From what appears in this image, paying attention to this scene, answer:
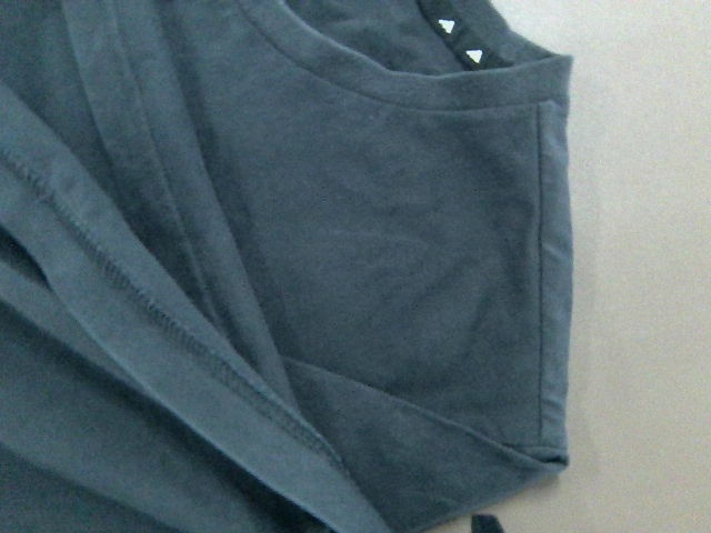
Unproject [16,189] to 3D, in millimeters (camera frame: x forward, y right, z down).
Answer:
(175, -116, -26)

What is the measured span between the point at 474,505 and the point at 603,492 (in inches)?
1.78

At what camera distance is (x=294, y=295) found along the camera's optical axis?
0.193 m

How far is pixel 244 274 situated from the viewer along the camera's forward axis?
0.195 meters

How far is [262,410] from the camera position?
169 mm

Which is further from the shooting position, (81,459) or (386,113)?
(386,113)

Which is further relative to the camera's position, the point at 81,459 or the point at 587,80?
the point at 587,80

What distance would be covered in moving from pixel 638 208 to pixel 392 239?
0.311 ft

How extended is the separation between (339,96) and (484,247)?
83mm

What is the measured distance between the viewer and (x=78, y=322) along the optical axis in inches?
6.95

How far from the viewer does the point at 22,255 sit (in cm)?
18.0

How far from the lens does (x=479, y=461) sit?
17.8 centimetres

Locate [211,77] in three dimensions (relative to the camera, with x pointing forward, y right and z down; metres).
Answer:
(0.211, -0.060, -0.077)

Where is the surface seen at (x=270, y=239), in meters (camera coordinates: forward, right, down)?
(0.197, -0.033, -0.010)

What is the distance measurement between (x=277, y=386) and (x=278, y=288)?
36 millimetres

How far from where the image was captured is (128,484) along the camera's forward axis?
0.170 m

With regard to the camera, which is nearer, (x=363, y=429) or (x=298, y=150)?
(x=363, y=429)

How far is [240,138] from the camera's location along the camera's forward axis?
0.671ft

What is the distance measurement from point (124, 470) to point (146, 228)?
0.087 m

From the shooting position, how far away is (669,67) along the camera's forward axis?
207 mm

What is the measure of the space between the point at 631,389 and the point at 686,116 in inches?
4.34
